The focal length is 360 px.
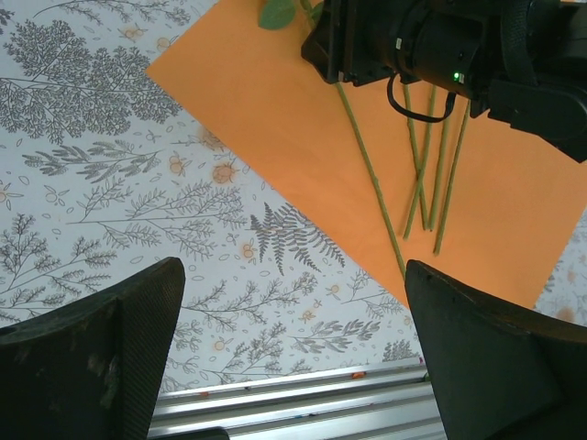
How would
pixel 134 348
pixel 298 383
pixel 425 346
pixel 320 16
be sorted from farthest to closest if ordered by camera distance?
pixel 298 383 → pixel 320 16 → pixel 425 346 → pixel 134 348

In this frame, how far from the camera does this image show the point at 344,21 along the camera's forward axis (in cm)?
30.1

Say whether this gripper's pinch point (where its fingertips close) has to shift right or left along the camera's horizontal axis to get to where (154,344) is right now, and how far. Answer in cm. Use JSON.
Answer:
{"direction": "left", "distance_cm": 4.6}

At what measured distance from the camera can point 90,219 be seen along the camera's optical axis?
1.037 feet

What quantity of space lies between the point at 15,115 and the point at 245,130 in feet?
0.65

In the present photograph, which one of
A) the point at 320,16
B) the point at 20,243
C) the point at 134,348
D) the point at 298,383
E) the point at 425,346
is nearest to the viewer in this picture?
the point at 134,348

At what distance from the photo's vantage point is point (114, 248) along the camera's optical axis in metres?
0.32

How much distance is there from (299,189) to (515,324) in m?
0.32

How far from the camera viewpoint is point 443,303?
0.360ft

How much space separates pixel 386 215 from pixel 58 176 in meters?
0.34

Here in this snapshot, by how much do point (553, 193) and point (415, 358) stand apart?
1.099 ft

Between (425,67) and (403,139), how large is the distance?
18.4cm

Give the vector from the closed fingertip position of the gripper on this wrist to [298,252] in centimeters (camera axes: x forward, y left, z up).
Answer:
(23.5, -0.8, -1.5)

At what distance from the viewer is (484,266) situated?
0.48 metres

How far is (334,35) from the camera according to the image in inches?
12.18

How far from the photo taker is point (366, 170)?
41.7 centimetres

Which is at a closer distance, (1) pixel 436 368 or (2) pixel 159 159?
(1) pixel 436 368

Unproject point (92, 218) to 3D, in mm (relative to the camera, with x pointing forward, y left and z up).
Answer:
(317, 176, 2)

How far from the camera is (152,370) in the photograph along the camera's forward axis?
117 mm

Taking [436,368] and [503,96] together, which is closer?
[436,368]

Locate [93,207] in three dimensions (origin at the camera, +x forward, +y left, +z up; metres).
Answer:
(0.317, 0.175, 0.012)

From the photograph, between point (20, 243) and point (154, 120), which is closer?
point (20, 243)

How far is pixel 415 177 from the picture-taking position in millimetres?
442

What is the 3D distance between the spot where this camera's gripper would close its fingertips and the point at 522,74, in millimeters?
175

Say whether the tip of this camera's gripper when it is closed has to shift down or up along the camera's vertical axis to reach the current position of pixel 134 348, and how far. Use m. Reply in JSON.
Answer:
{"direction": "down", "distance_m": 0.019}

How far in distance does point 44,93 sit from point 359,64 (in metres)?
0.27

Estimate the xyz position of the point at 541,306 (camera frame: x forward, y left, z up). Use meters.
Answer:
(0.515, -0.365, -0.125)
